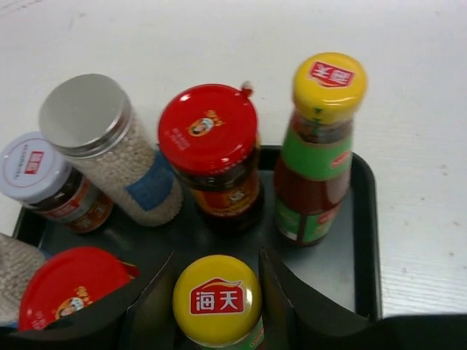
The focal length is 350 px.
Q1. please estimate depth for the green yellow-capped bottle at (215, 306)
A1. The distance between the lens and the green yellow-capped bottle at (215, 306) is 11.5 centimeters.

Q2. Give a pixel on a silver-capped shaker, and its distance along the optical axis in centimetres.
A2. (102, 140), 21.2 centimeters

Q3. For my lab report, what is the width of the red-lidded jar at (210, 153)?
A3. The real width of the red-lidded jar at (210, 153) is roughly 6.0 centimeters.

